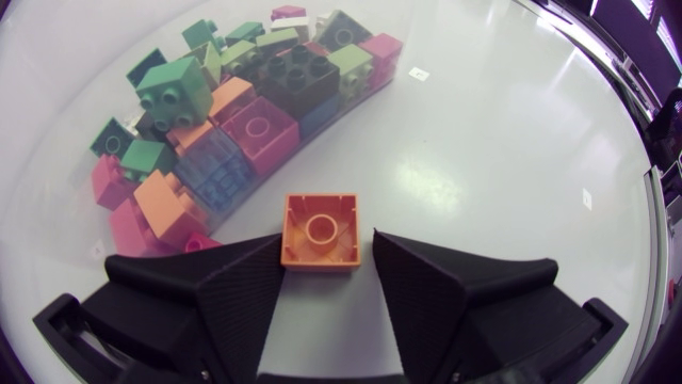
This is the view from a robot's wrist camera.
Quick one: depth of the spot at pixel (335, 350)? I need it in cm. Just the number.
Answer: 8.9
Quick one: depth of the spot at pixel (326, 322)? I need it in cm. Just the number.
Answer: 9.6
Quick one: depth of the spot at pixel (386, 130)? I need it in cm. Just the number.
Answer: 15.2
Quick one: depth of the table at pixel (501, 160)? I need it in cm. Just the number.
Answer: 13.9
Quick one: depth of the orange brick at pixel (319, 230)? I need it in cm. Just the number.
Answer: 10.3
Quick one: depth of the spot at pixel (270, 164)? I need it in cm. Just the number.
Answer: 12.5
